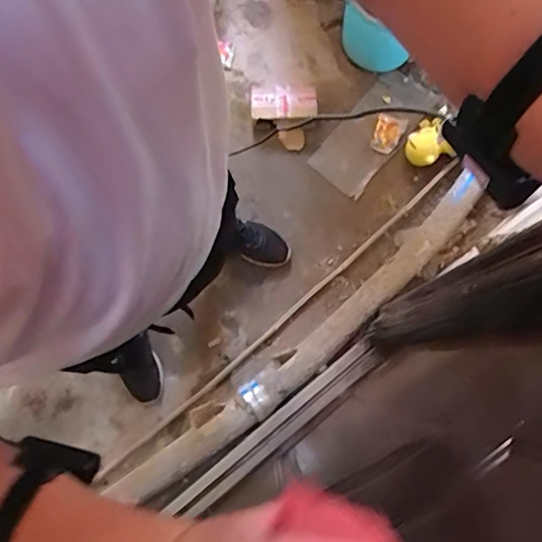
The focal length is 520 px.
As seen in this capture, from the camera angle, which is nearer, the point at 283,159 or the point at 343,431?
the point at 343,431

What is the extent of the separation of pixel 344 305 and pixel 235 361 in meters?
0.36

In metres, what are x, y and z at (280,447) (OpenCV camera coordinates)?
(0.025, 0.478, 1.408)

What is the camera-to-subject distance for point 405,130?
173.3 cm

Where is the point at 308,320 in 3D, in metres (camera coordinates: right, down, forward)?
(0.111, 0.148, 1.550)

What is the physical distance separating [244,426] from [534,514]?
744mm

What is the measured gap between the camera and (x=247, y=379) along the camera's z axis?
1507mm

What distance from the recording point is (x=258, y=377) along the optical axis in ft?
4.93

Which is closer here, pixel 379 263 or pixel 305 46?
pixel 379 263

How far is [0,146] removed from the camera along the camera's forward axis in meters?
0.24

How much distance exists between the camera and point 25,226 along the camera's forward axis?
10.73 inches

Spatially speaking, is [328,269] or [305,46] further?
[305,46]

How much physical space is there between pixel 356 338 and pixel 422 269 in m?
0.32

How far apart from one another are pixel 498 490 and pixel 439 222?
73.9 cm

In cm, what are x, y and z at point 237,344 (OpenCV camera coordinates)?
(-9.9, 22.1, 156.2)

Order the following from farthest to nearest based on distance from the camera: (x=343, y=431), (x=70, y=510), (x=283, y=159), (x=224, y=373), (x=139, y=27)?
(x=283, y=159) > (x=224, y=373) > (x=343, y=431) > (x=70, y=510) > (x=139, y=27)

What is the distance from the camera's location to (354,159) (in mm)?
1724

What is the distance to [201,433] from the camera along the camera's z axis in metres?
1.48

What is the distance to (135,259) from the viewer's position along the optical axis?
15.53 inches

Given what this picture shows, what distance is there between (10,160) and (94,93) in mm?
52

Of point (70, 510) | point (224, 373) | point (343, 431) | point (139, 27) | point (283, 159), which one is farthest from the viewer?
point (283, 159)

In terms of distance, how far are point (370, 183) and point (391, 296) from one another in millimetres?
414

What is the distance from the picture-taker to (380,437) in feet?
4.44
